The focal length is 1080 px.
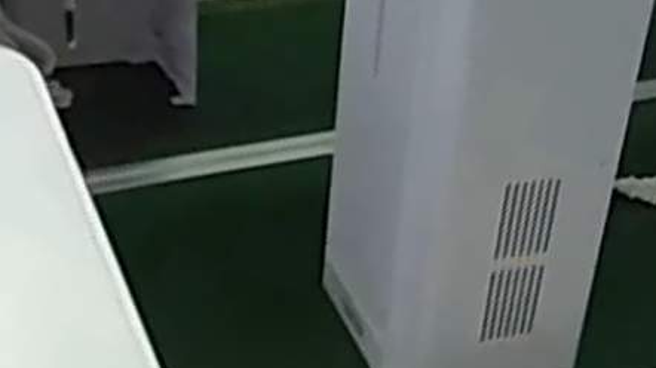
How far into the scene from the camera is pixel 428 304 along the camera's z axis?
2.303 ft

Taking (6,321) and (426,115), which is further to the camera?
(426,115)

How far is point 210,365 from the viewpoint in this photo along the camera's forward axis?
1.018 metres

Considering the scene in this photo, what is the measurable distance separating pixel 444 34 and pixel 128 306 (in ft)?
1.525

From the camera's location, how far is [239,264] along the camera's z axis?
3.368ft

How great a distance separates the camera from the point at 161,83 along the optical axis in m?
1.148

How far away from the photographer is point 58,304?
19.5 cm

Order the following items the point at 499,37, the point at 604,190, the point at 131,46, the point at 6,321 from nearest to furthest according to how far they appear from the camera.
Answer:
the point at 6,321, the point at 499,37, the point at 604,190, the point at 131,46

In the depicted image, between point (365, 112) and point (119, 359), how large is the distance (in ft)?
1.827

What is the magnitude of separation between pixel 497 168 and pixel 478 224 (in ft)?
0.130

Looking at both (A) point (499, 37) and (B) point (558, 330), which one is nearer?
(A) point (499, 37)

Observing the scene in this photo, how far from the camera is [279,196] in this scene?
1.025m

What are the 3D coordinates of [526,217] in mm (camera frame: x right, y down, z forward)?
(129, 22, 696)

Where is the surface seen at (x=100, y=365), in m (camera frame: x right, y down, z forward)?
(-0.039, 0.031, 0.187)

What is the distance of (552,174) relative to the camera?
0.685 m

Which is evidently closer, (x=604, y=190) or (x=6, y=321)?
(x=6, y=321)

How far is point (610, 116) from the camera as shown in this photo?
2.211 feet

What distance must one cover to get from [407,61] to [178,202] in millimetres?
411

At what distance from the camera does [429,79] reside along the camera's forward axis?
2.155 feet

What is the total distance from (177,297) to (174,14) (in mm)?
310

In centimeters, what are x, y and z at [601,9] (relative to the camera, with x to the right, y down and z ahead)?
(16.5, -10.5, 63.8)

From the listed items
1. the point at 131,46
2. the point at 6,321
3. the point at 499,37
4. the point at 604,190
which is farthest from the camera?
the point at 131,46

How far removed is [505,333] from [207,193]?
38.8cm
